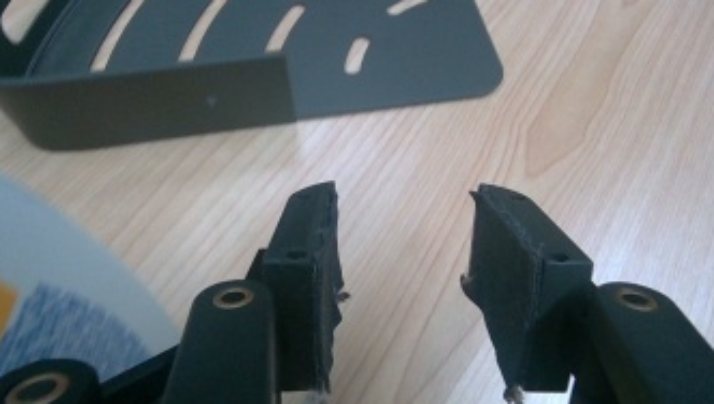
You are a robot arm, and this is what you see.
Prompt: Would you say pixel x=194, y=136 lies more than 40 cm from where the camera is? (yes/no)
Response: no

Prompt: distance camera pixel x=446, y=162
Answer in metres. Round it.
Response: 0.20

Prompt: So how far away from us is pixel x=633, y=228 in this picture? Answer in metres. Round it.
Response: 0.19

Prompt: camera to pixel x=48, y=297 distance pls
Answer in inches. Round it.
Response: 3

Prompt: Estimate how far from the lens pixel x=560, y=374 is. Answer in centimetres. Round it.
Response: 8

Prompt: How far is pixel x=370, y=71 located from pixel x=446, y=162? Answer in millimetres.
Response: 59

